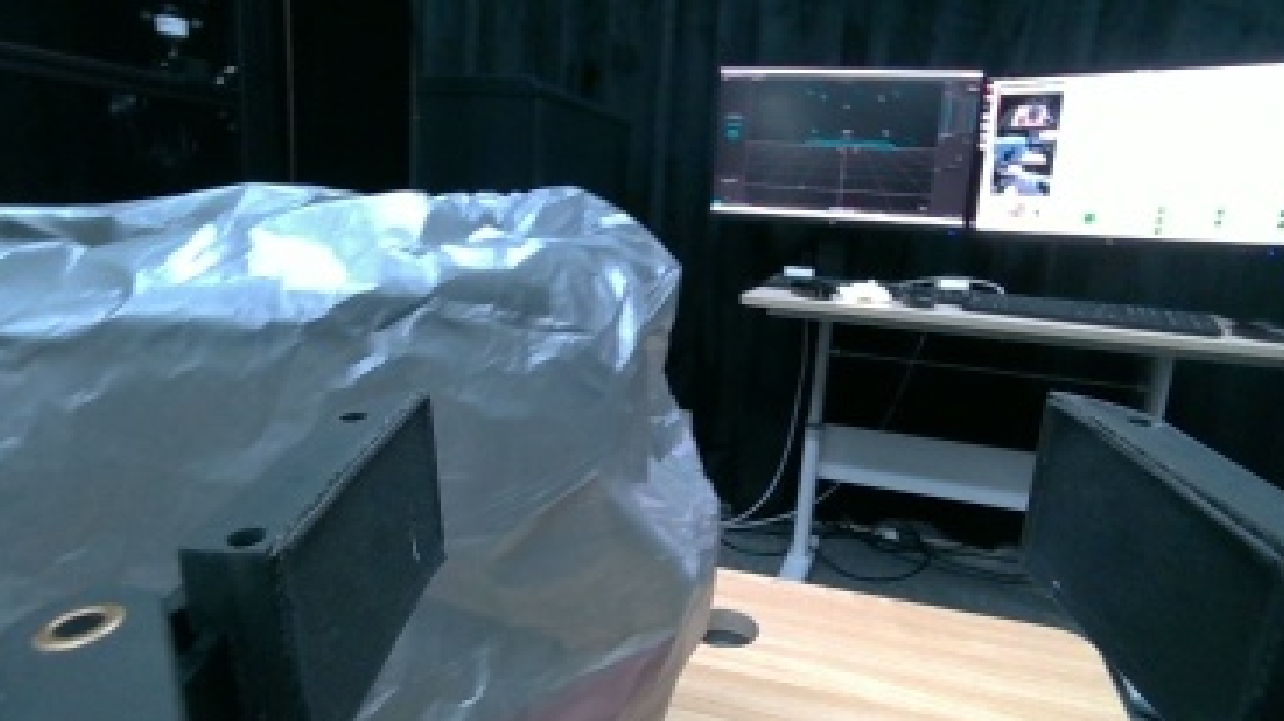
Q1. Estimate the camera's range to the monitor at (844, 141). (in meters)
A1. 1.77 metres.

Q2. Tell me the width of the monitor at (844, 141) in the real world. (in meters)
A2. 0.33 metres.

Q3. Next: overall length of the monitor at (844, 141). (in meters)
A3. 0.59 metres.

